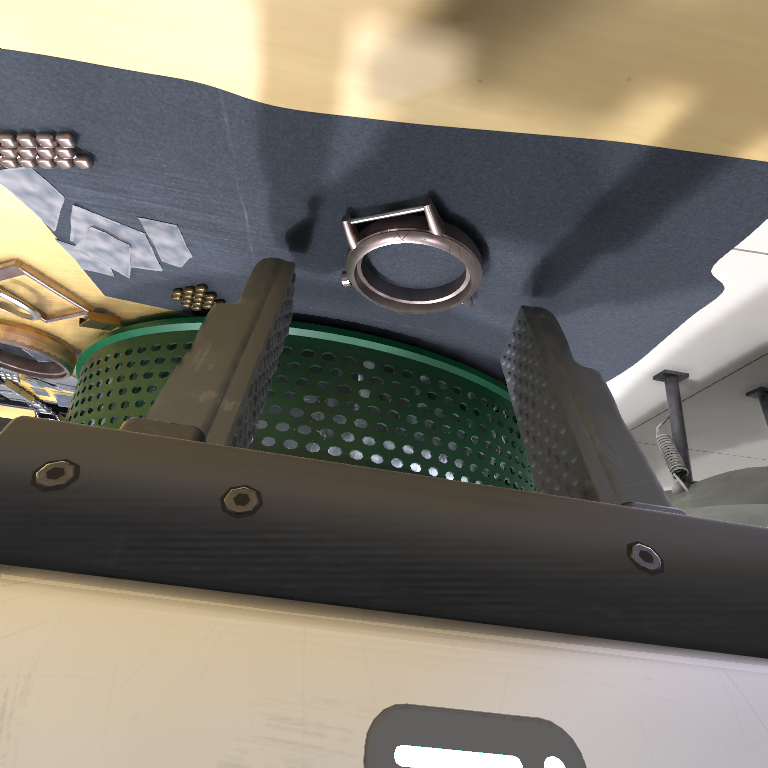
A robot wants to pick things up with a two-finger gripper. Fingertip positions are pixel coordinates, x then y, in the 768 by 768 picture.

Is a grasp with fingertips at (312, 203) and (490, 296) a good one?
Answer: No

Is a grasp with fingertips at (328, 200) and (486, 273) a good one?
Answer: No

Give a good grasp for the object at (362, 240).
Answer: [[301, 243], [519, 265]]

